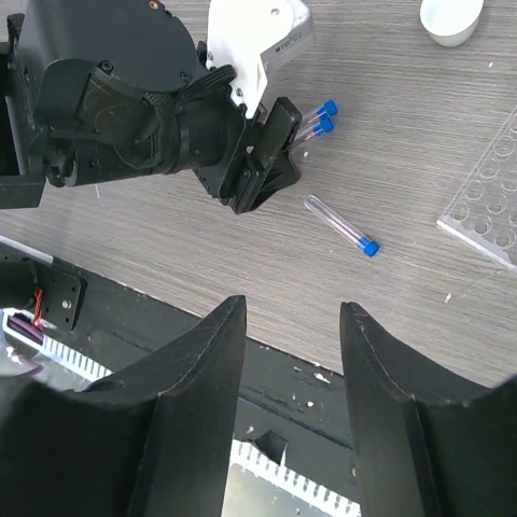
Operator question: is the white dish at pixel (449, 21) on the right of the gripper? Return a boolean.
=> true
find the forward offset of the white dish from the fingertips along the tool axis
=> 27.5 centimeters
